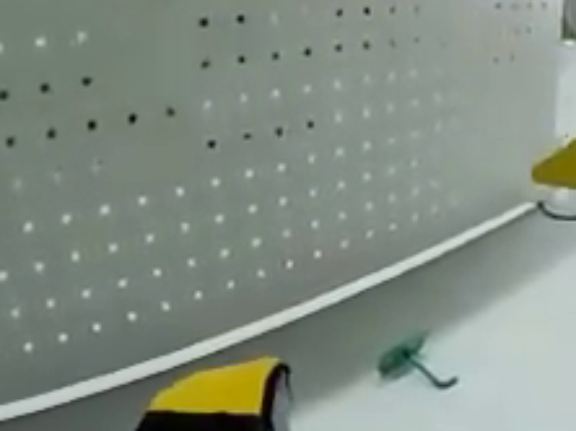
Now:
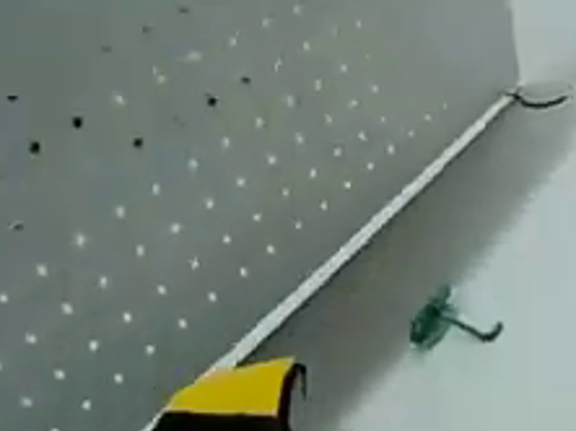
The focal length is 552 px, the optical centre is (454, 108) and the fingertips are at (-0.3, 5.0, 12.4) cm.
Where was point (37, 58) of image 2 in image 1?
[141, 54]
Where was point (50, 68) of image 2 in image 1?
[150, 65]
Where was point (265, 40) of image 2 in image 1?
[334, 96]
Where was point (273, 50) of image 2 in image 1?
[338, 107]
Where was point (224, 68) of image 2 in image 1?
[295, 109]
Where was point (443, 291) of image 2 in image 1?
[418, 339]
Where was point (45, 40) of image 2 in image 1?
[159, 41]
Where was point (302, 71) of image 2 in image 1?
[357, 130]
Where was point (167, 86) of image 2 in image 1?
[246, 108]
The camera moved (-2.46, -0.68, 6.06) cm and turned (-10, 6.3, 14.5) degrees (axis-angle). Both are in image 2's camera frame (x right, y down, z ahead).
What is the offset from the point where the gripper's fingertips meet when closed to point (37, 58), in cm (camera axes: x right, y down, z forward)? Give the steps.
Match in image 1: (141, 54)
Lens distortion: too large to triangulate
Depth ≈ 19.5 cm
Right of the camera ≈ -18.7 cm
Down from the camera ≈ -2.2 cm
From the fingertips = (right, down, depth) - fingertips = (-18.7, -2.2, 19.5) - (-0.3, 5.0, 12.4) = (-18.4, -7.2, 7.1) cm
Would closing now pinch that exact spot? no
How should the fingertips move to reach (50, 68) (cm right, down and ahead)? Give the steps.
Match in image 1: (150, 65)
Lens distortion: too large to triangulate
Depth ≈ 20.1 cm
Right of the camera ≈ -18.4 cm
Down from the camera ≈ -1.8 cm
From the fingertips = (right, down, depth) - fingertips = (-18.4, -1.8, 20.1) - (-0.3, 5.0, 12.4) = (-18.1, -6.8, 7.7) cm
Would closing now pinch that exact spot? no
